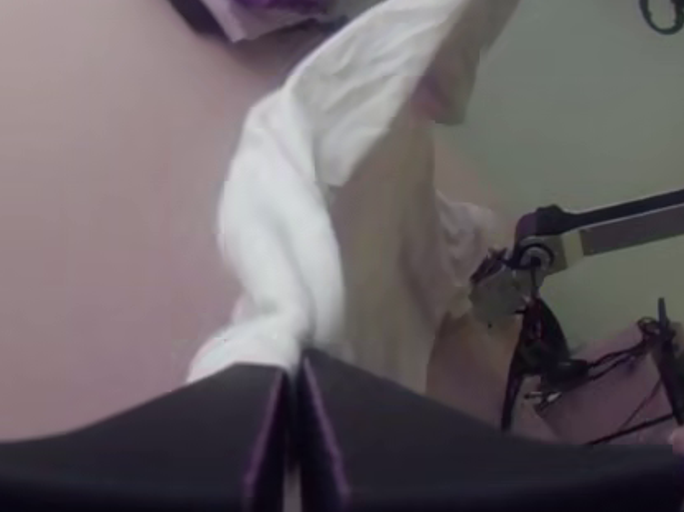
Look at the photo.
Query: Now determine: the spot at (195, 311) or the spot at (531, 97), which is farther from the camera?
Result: spot at (531, 97)
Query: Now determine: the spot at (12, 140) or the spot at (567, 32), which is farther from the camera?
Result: spot at (567, 32)
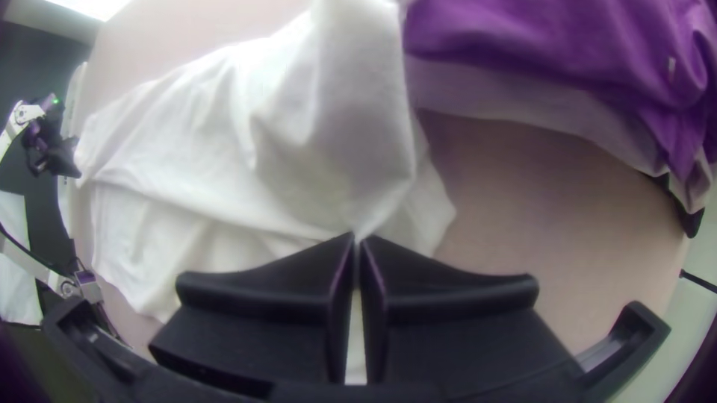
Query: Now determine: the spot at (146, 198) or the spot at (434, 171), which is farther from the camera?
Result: spot at (146, 198)
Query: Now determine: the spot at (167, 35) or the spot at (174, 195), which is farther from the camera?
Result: spot at (167, 35)
